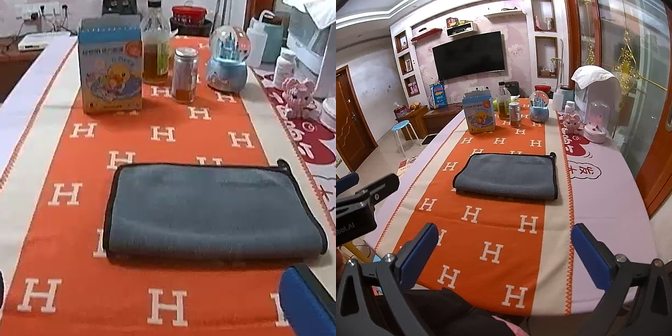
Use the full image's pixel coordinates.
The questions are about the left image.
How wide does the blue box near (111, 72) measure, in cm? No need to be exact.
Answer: 12 centimeters
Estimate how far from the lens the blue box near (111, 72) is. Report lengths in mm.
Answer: The camera is 646 millimeters from the blue box near (111, 72).
